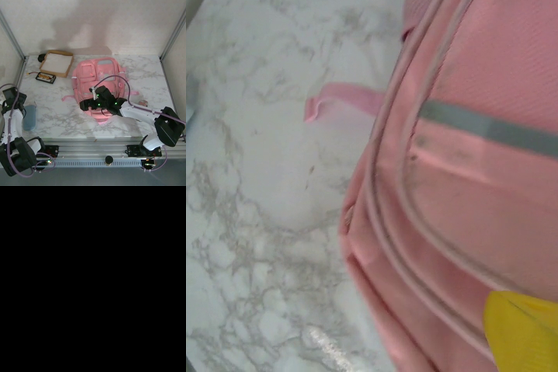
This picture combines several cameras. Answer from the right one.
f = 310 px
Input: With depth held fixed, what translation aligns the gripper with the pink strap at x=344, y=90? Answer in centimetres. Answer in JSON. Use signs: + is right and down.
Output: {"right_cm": 0.9, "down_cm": -3.6}
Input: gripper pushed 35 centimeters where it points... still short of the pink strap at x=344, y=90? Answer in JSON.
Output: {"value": false}
